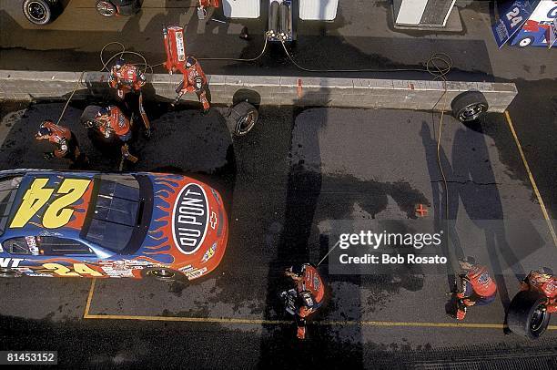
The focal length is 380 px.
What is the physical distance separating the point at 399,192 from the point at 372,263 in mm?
1848

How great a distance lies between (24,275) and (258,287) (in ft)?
15.2

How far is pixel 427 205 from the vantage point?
342 inches

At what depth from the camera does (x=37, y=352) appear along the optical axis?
709 cm

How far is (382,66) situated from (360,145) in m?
2.80

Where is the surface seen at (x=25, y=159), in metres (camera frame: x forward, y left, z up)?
(9.09, 6.01, 0.59)

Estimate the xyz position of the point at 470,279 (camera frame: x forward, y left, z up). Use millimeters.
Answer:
(6844, -3422, -1683)

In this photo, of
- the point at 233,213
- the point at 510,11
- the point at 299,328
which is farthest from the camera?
the point at 510,11

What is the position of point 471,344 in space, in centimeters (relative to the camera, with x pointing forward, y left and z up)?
(732, -370, -305)

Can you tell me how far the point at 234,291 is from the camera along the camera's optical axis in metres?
7.71

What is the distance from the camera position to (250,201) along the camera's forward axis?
8.63 m

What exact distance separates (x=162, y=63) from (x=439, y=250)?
8.48 meters

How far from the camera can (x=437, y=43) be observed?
11.2 metres

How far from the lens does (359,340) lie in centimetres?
732

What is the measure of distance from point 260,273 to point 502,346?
15.9 ft

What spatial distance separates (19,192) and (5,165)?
2686 millimetres

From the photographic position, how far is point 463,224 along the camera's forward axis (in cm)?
846

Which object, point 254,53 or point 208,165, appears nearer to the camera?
point 208,165

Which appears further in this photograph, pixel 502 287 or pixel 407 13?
pixel 407 13

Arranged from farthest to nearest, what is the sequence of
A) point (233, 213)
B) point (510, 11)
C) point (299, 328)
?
1. point (510, 11)
2. point (233, 213)
3. point (299, 328)

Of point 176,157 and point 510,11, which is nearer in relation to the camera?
point 176,157

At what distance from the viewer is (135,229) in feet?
23.0

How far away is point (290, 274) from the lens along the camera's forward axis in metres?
6.59
